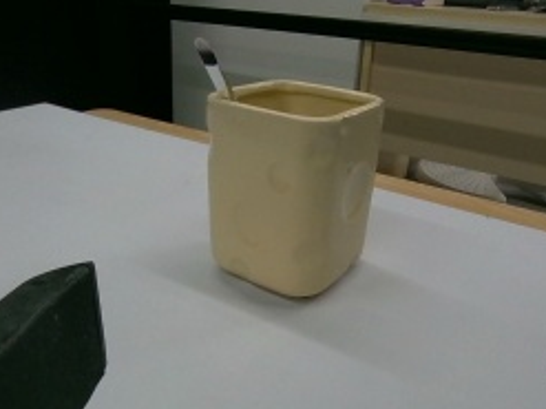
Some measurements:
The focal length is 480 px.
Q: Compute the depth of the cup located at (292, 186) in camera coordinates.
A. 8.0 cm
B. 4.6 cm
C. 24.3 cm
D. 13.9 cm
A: C.
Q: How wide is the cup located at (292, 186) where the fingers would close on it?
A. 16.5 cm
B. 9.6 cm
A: B.
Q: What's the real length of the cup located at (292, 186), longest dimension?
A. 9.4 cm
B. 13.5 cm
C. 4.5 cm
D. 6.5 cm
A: B.
